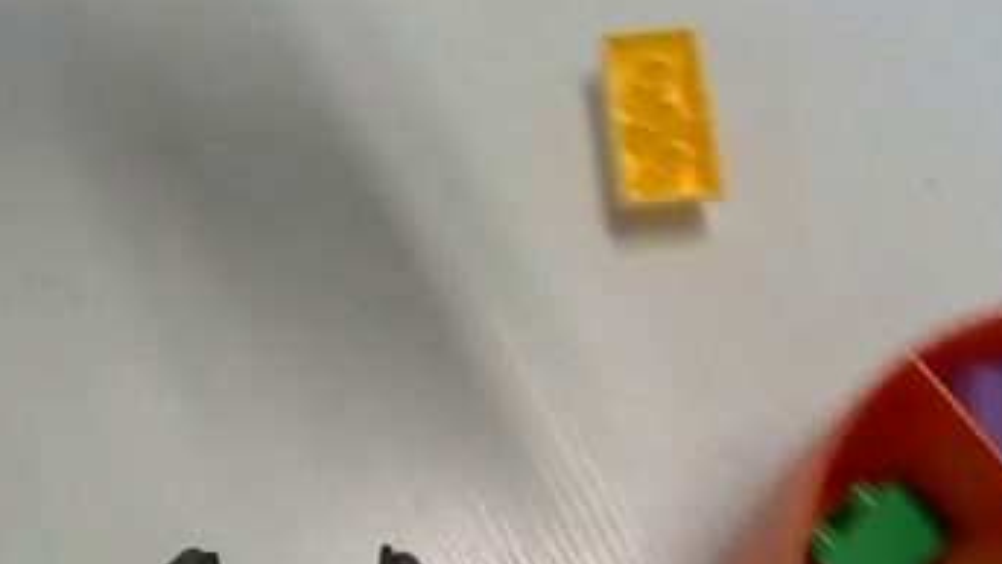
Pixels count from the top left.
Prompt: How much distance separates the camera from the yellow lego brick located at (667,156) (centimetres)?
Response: Roughly 36.8 centimetres

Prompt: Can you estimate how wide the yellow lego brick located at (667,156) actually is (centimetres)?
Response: Roughly 3.2 centimetres

